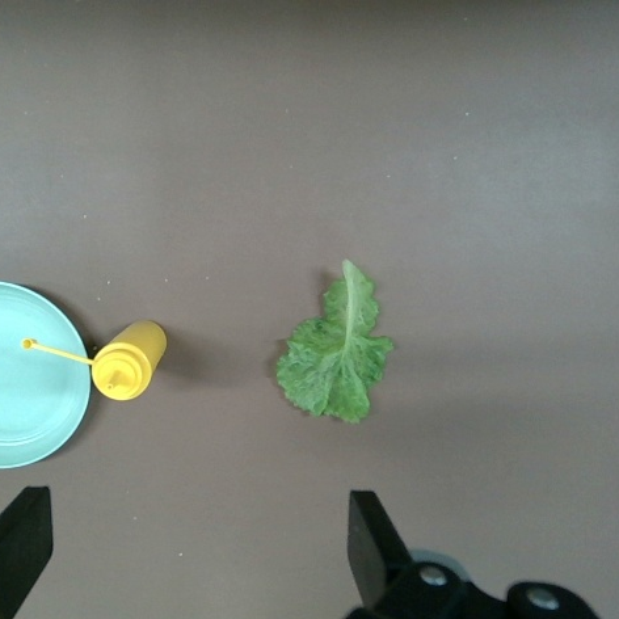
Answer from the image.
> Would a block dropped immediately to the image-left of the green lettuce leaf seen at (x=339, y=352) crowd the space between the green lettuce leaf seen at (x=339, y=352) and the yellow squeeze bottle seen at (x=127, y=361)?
yes
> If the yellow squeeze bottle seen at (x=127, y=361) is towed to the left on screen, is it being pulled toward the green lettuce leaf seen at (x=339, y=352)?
no
